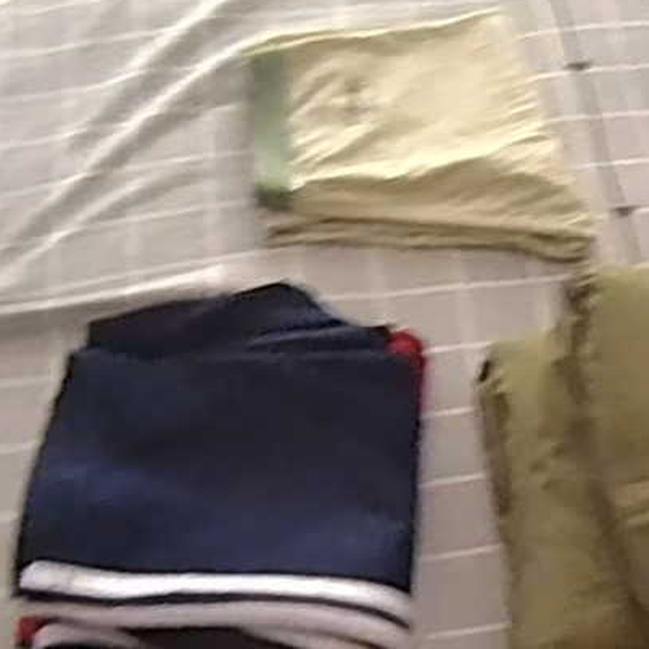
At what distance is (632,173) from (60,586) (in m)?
0.512

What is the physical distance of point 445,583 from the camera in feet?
2.134

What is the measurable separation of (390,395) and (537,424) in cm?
9.3

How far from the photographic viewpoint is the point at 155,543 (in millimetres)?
585

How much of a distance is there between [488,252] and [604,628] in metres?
0.314

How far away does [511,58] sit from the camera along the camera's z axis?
85.4cm

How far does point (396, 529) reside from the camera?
2.039 feet

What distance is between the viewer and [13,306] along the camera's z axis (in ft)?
2.545

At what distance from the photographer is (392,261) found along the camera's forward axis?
775mm

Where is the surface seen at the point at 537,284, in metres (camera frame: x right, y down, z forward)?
(0.154, -0.029, 0.755)

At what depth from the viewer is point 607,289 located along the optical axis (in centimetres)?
57.4

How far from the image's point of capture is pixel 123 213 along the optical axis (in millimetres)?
808

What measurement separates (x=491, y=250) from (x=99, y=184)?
30.1 cm

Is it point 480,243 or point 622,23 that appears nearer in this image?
point 480,243

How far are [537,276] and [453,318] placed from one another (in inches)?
2.71

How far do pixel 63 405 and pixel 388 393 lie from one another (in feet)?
0.621

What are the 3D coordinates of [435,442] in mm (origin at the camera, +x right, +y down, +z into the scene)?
(75, 77, 704)

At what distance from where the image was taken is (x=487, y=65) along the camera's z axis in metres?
0.850

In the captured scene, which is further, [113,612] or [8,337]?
[8,337]

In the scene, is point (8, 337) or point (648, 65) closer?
point (8, 337)

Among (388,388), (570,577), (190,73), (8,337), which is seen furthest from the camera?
(190,73)

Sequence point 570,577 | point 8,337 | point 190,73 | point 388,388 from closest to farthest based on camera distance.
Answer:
point 570,577 < point 388,388 < point 8,337 < point 190,73

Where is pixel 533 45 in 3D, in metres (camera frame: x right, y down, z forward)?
(0.176, -0.234, 0.866)
